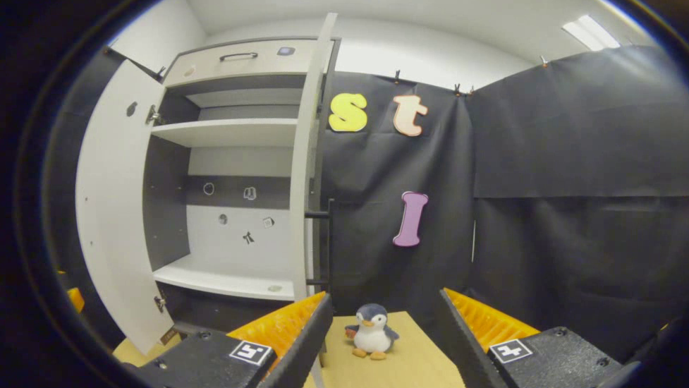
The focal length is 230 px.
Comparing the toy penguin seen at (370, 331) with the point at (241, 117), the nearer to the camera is the toy penguin seen at (370, 331).
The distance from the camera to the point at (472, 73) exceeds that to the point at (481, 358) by 1.04 meters.
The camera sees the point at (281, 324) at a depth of 0.10 meters.
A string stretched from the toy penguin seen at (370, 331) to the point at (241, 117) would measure 0.95 meters.
